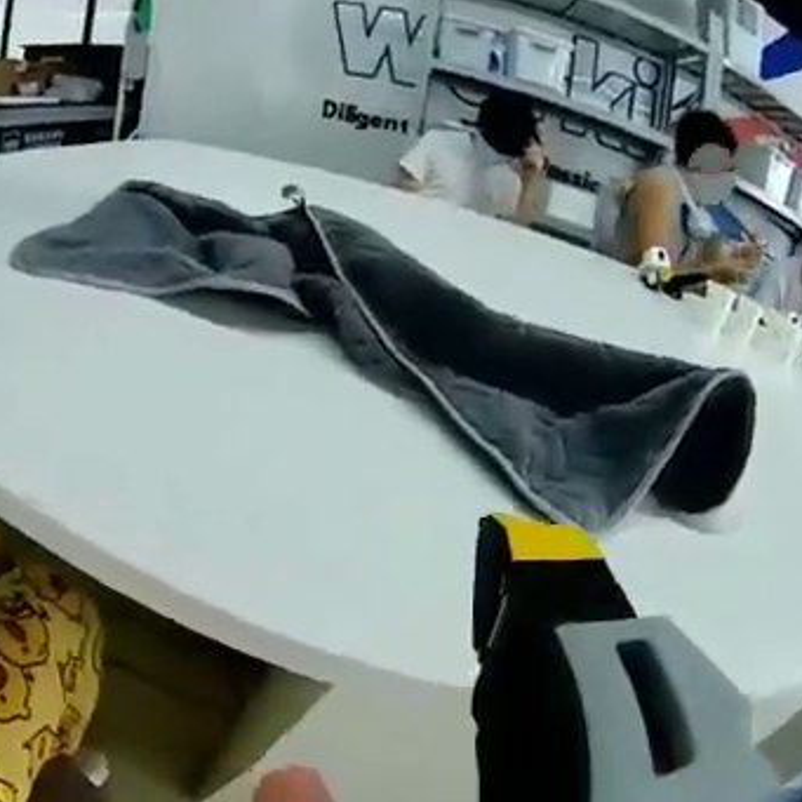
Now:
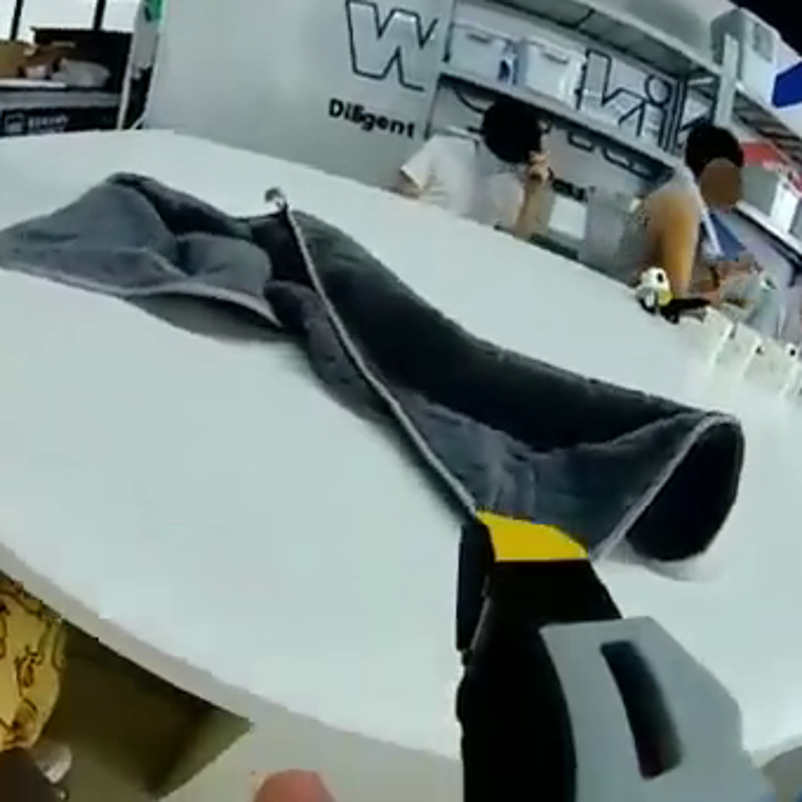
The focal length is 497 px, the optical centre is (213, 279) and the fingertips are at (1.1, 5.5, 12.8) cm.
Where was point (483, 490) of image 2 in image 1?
[516, 454]
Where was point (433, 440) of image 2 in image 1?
[466, 411]
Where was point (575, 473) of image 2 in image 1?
[599, 435]
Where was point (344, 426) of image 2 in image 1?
[377, 405]
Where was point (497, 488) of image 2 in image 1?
[529, 452]
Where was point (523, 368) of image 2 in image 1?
[542, 338]
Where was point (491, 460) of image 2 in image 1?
[521, 427]
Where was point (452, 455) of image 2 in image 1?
[484, 423]
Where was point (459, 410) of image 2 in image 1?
[487, 382]
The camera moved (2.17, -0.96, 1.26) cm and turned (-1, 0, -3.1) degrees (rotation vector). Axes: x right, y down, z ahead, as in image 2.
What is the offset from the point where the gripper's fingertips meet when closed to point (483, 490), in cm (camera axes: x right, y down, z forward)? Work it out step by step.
Match in image 1: (516, 454)
Lens distortion: significant, but it mostly cancels in the depth
With the camera's turn undone = (516, 454) rotated by (1, 0, 3.1) degrees = (504, 460)
Disparity in y = 460 - 490 = -30 px
Pixels from centre = 460 - 279 = 181 px
Depth = (focal length × move down - pixels from centre × move ahead) / disparity = (497 × (-0.96) - 181 × 1.26) / (-30) = (-477.12 - 228.06) / (-30) = -705.18 / (-30) = 23.5 cm
Right of the camera ≈ 15.4 cm
Down from the camera ≈ 12.0 cm
Offset = (right, down, depth) - fingertips = (15.4, 12.0, 23.5) - (1.1, 5.5, 12.8) = (14.3, 6.5, 10.7) cm
Would the fingertips close on that exact spot? no
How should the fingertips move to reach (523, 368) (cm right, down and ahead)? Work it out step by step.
Match in image 1: (542, 338)
Lens distortion: significant, but it mostly cancels in the depth
With the camera's turn undone = (542, 338) rotated by (1, 0, 3.1) degrees = (538, 347)
Disparity in y = 347 - 368 = -21 px
Pixels from centre = 347 - 279 = 68 px
Depth = (focal length × move down - pixels from centre × move ahead) / disparity = (497 × (-0.96) - 68 × 1.26) / (-21) = (-477.12 - 85.68) / (-21) = -562.8 / (-21) = 26.8 cm
Right of the camera ≈ 19.7 cm
Down from the camera ≈ 5.6 cm
Offset = (right, down, depth) - fingertips = (19.7, 5.6, 26.8) - (1.1, 5.5, 12.8) = (18.6, 0.1, 14.0) cm
Would the fingertips close on that exact spot? no
